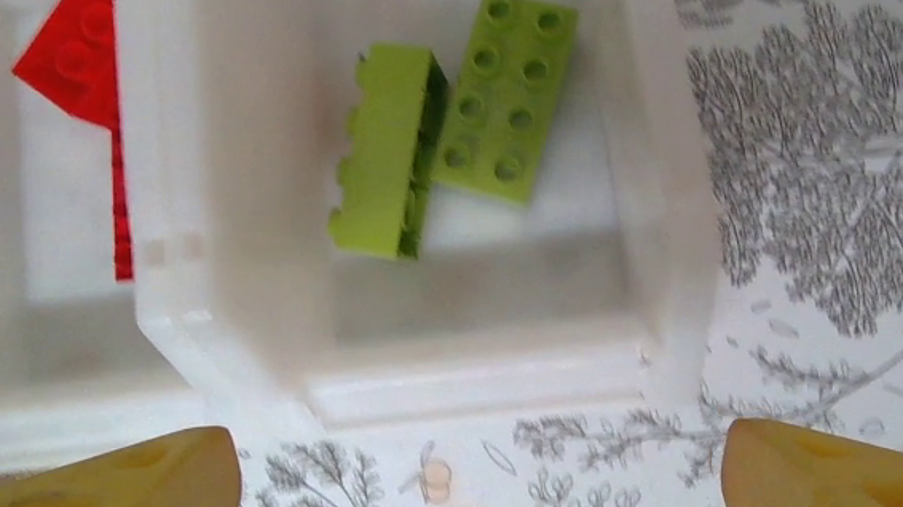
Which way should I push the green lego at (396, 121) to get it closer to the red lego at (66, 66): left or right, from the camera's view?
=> Left
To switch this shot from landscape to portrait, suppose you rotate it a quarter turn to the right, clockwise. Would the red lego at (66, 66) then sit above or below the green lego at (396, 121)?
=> Above
